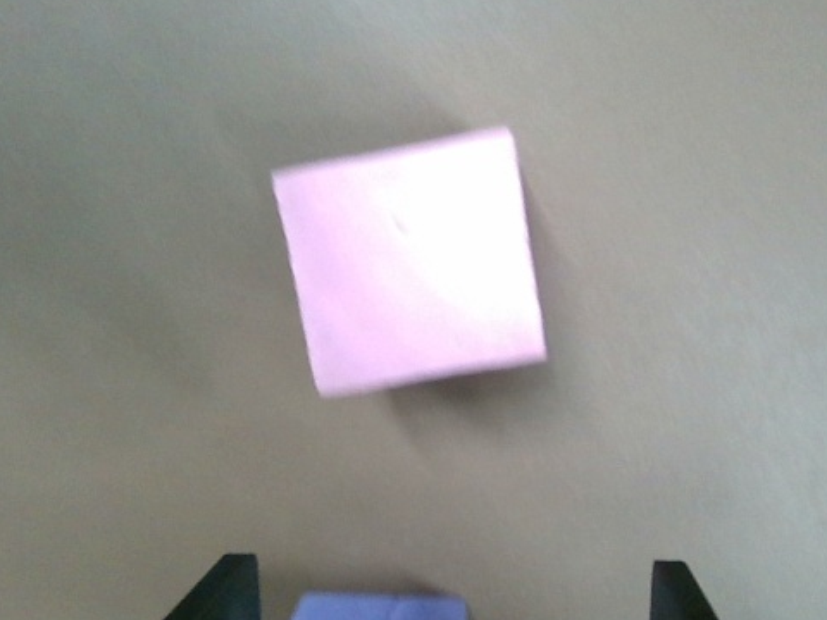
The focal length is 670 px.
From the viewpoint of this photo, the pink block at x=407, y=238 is 173 millimetres away.
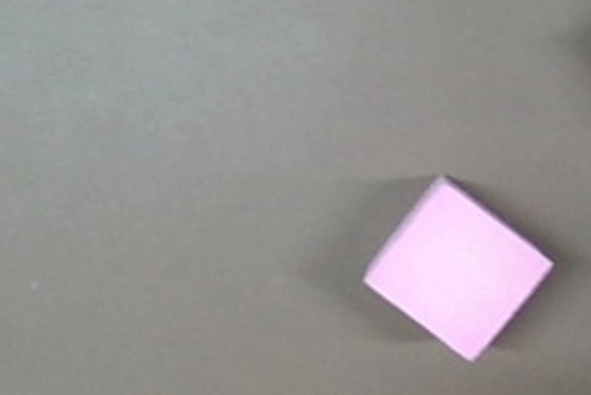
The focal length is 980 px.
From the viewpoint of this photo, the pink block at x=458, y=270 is 451 millimetres away.
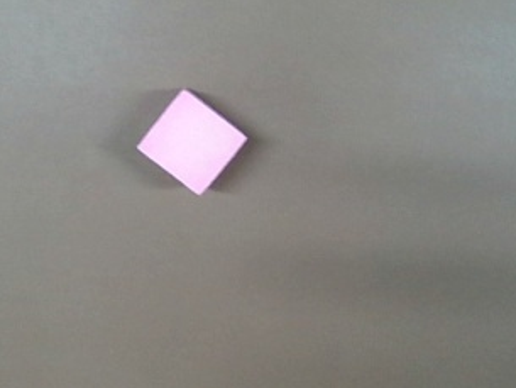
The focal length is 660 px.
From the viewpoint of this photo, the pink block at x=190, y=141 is 519 millimetres away.
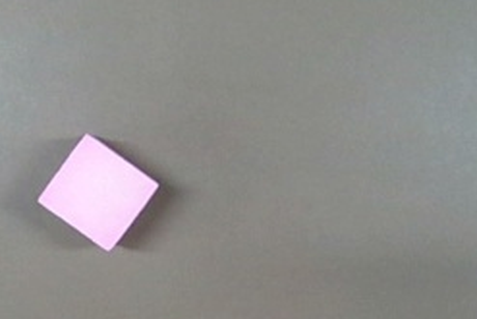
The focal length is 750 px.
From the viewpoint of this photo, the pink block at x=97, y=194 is 531 millimetres away.
